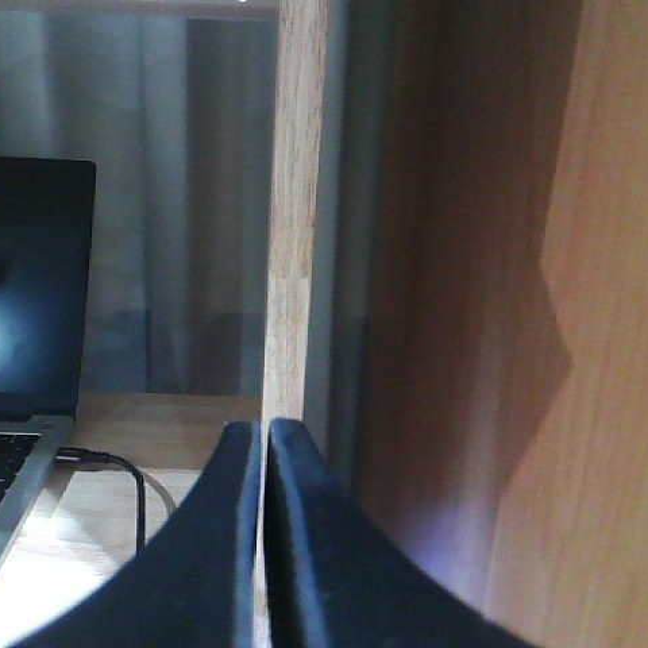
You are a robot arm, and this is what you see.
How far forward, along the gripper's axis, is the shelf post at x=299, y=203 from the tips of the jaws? 15.5cm
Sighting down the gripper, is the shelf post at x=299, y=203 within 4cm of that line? yes
